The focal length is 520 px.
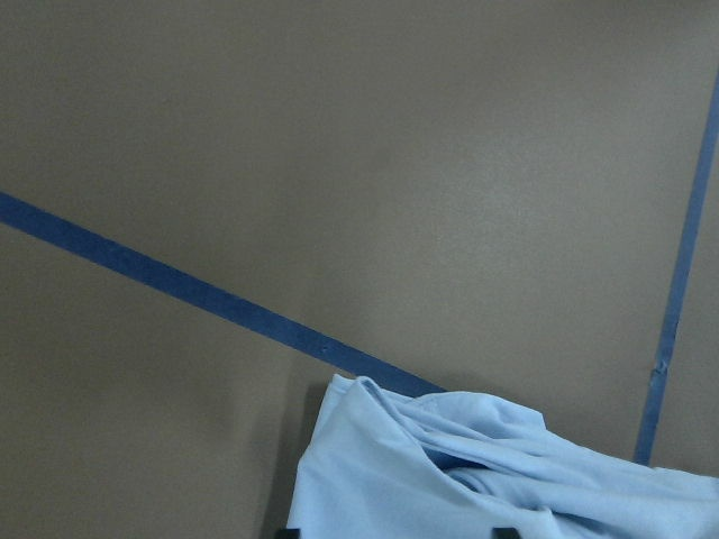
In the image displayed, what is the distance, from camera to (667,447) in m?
0.261

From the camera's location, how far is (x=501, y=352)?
0.238 meters

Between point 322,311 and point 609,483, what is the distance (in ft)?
0.462

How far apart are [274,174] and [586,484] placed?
18.3 centimetres

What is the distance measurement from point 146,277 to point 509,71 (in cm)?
19.9

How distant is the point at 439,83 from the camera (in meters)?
0.251

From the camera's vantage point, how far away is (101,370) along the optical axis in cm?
18.8

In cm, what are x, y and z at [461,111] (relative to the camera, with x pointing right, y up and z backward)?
(4.9, 7.8, -25.2)

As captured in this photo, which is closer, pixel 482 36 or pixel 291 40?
pixel 291 40

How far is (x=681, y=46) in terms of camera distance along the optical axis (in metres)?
0.308

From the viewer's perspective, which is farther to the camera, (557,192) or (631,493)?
(557,192)

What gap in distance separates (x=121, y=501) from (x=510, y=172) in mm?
216

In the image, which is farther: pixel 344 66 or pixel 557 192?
pixel 557 192

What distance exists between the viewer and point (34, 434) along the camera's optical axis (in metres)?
0.178

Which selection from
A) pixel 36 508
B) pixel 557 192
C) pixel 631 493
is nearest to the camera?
pixel 36 508

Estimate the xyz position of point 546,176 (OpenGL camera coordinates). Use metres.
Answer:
(0.093, 0.048, -0.262)

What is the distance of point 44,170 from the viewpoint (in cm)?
19.3

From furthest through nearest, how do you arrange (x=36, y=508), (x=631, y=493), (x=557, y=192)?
(x=557, y=192), (x=631, y=493), (x=36, y=508)

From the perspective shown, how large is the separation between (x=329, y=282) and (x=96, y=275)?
0.089 metres

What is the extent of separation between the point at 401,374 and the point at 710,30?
0.957 feet

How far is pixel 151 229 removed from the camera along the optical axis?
0.200m

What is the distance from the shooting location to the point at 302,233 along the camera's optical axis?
219mm

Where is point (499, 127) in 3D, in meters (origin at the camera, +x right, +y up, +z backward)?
(0.069, 0.072, -0.257)
